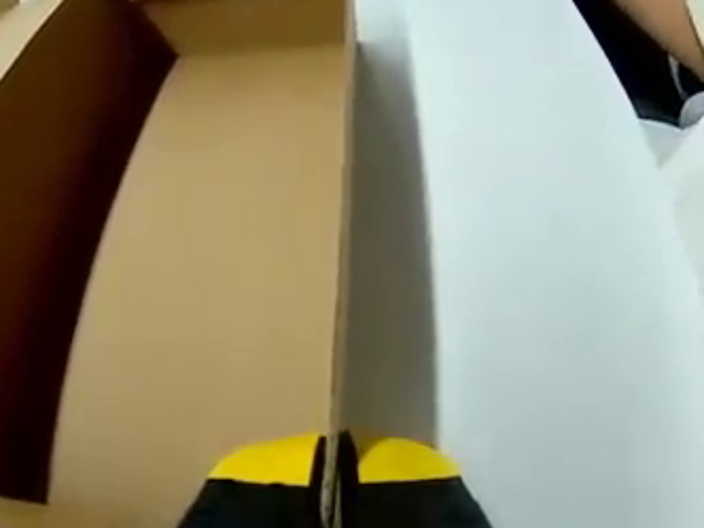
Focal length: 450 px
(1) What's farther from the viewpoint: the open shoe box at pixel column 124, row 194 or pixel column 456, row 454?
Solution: open shoe box at pixel column 124, row 194
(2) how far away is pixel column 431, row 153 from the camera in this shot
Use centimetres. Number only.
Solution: 22.3
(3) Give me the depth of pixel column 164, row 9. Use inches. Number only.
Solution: 9.4
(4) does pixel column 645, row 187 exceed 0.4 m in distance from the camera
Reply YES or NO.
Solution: NO
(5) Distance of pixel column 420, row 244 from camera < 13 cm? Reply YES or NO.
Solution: NO
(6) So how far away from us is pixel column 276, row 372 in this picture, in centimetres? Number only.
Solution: 17.0
